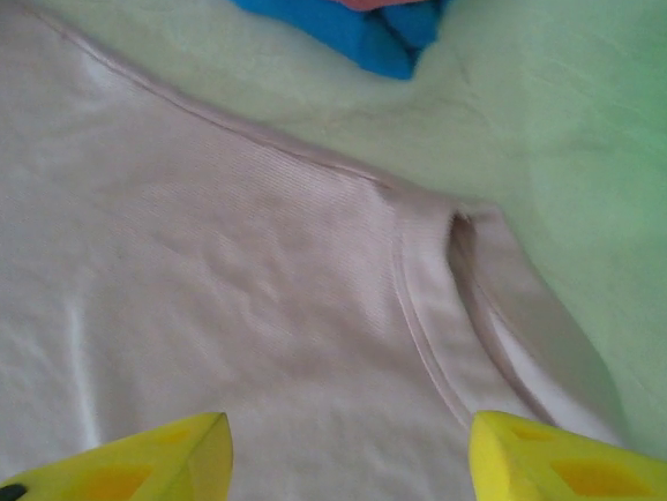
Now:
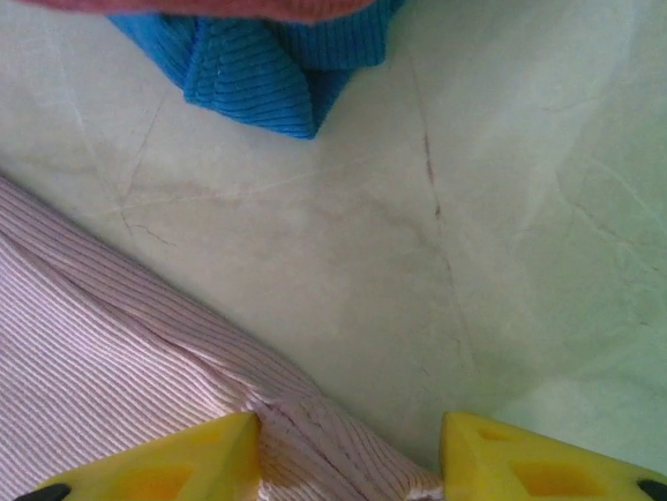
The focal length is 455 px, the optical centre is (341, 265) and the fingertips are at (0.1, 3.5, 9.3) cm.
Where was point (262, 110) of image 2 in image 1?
[387, 65]
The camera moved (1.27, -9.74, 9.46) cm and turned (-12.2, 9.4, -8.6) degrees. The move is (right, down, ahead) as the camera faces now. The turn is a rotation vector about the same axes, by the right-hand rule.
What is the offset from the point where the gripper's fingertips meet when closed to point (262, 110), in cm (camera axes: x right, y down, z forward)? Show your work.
In image 1: (387, 65)
Lens distortion: small
With the camera's turn undone = (387, 65) rotated by (12.2, -9.4, 8.6) degrees = (354, -57)
Disparity in y = -57 - 110 = -167 px
Pixels from centre = -57 - 265 = -322 px
Depth = (focal length × move down - pixels from centre × move ahead) / disparity = (455 × (-9.74) - (-322) × 9.46) / (-167) = (-4431.7 - (-3046.12)) / (-167) = -1385.58 / (-167) = 8.3 cm
Right of the camera = (x - centre x) × depth / focal length = (262 - 341) × 8.3 / 455 = -1.4 cm
Down from the camera = (y - centre y) × depth / focal length = (110 - 265) × 8.3 / 455 = -2.8 cm
From the fingertips = (right, down, depth) - fingertips = (-1.4, -2.8, 8.3) - (0.1, 3.5, 9.3) = (-1.5, -6.3, -1.0) cm
Between the fingers? no
